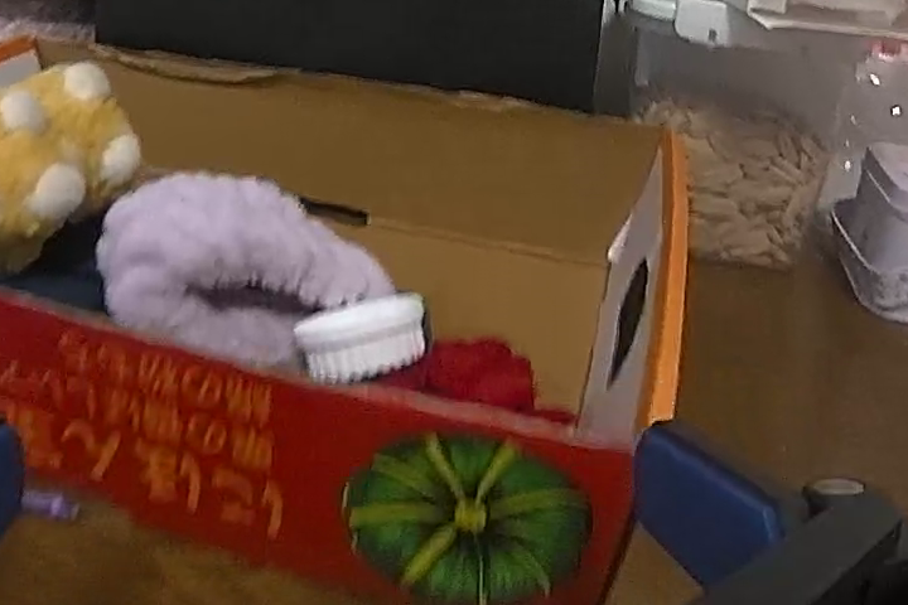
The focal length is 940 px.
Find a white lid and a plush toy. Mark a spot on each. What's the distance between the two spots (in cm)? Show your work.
White lid: at (362, 338), depth ~ 28.2 cm
Plush toy: at (28, 167), depth ~ 29.3 cm
Offset across the image ~ 12.0 cm
Depth offset = 29.3 - 28.2 = 1.1 cm
Total distance = sqrt(offset across the image**2 + depth offset**2) = sqrt(12.0**2 + 1.1**2) = 12.1 cm
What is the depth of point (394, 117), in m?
0.422
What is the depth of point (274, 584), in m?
0.238
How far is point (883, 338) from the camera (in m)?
0.364
